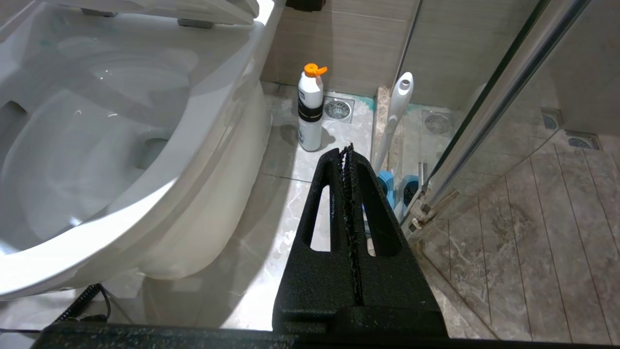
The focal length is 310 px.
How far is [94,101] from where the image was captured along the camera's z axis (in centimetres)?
57.3

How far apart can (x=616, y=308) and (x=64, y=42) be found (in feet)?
3.98

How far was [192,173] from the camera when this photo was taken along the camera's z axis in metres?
0.42

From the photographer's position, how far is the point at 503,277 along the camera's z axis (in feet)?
2.39

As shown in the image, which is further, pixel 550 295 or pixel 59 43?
pixel 550 295

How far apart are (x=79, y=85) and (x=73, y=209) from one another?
223mm

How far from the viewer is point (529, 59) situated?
244 mm

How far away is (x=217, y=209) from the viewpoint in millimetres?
670

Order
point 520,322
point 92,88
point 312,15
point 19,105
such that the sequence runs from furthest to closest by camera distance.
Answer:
point 312,15 > point 520,322 > point 92,88 > point 19,105

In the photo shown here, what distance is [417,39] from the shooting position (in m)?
0.74

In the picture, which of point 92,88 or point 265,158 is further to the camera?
point 265,158

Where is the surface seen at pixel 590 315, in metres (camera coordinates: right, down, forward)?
(0.615, 0.304, 0.669)

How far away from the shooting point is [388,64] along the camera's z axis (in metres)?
0.93

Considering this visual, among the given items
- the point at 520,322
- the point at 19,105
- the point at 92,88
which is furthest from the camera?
the point at 520,322

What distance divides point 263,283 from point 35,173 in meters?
0.47

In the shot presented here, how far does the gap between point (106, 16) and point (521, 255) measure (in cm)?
102.0

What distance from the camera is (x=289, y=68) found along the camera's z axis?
1007 mm

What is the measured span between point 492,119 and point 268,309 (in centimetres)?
58.9

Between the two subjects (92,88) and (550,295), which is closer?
(92,88)

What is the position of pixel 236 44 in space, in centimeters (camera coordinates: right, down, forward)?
(-12.2, -22.1, 52.0)

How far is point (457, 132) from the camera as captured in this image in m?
0.36

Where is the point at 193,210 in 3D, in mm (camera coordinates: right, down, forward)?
(-217, 64, 585)

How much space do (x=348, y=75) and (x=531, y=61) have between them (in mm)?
785
